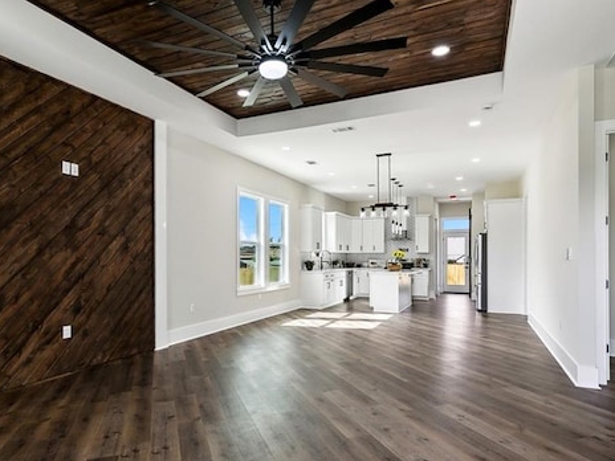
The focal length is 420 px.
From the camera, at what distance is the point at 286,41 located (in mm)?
3009

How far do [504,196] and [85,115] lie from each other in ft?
28.5

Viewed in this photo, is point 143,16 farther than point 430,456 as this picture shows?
Yes

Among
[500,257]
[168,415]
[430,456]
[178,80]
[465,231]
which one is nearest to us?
[430,456]

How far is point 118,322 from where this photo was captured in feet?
15.3

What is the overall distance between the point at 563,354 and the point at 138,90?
5.26 meters

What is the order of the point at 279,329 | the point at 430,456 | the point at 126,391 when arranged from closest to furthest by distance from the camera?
the point at 430,456, the point at 126,391, the point at 279,329

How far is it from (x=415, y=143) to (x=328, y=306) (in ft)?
15.0

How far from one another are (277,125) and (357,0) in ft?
8.51

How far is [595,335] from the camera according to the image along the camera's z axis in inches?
154

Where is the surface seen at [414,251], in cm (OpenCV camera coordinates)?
(307, 62, 1237)

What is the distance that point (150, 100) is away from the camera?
4635 millimetres

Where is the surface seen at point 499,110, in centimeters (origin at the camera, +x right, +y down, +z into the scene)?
(224, -140, 516)

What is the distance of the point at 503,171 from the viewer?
8.67m

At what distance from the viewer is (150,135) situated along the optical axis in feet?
17.3

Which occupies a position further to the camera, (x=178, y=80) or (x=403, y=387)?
(x=178, y=80)

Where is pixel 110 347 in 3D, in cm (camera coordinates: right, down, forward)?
(-223, 133, 455)

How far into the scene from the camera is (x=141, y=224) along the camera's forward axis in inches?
199

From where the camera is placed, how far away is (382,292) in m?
8.99

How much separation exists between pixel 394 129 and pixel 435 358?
2.98 meters

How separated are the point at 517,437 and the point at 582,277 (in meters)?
1.93

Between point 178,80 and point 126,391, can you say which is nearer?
point 126,391

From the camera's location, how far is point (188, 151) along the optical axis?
19.7ft
